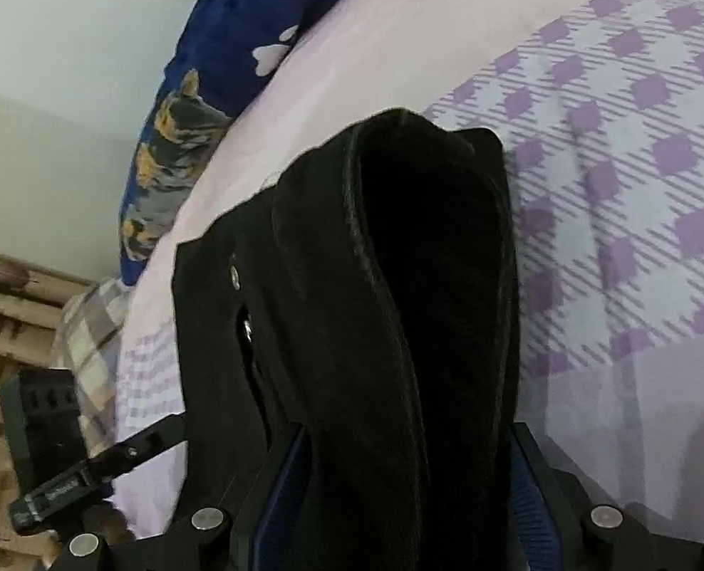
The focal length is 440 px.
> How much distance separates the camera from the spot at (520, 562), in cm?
9.9 cm or so.
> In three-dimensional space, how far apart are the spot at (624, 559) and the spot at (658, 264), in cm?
Close to 7.6 cm.
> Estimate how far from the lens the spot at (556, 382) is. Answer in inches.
I'd estimate 4.4 in.
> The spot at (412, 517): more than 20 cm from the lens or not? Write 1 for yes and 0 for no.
0
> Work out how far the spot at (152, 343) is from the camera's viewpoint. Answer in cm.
It's 55.7 cm away.
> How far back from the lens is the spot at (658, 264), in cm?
That's 9.6 cm.
